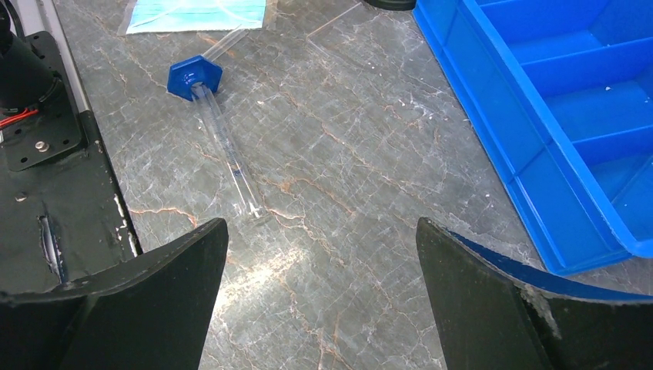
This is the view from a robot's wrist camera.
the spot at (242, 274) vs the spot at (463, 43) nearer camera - the spot at (242, 274)
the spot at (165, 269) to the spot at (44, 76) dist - 38.2 cm
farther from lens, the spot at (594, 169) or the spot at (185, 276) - the spot at (594, 169)
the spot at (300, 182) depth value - 31.3 cm
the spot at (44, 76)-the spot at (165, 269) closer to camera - the spot at (165, 269)
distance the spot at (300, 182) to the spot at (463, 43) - 20.5 cm
